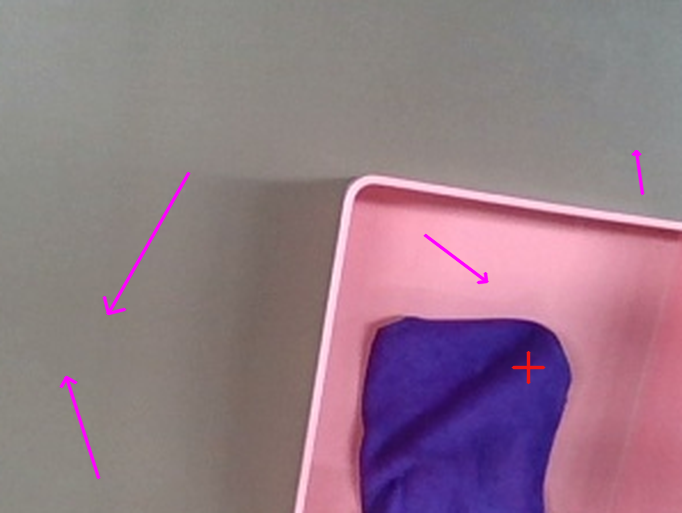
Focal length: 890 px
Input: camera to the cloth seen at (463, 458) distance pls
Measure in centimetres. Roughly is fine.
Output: 58 cm
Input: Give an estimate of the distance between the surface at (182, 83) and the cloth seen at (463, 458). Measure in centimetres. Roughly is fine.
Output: 30 cm
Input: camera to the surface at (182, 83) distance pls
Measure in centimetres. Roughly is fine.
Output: 55 cm
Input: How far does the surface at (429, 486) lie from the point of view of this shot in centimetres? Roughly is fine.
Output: 58 cm
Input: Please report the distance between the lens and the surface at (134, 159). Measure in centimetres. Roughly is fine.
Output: 55 cm
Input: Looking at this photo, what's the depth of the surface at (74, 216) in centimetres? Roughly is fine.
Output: 56 cm
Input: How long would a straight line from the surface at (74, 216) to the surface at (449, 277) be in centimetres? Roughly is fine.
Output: 24 cm
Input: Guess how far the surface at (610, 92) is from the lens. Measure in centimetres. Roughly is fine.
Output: 57 cm
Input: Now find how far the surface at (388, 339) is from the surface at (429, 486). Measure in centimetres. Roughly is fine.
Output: 10 cm
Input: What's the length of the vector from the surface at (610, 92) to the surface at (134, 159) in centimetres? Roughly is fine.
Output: 30 cm
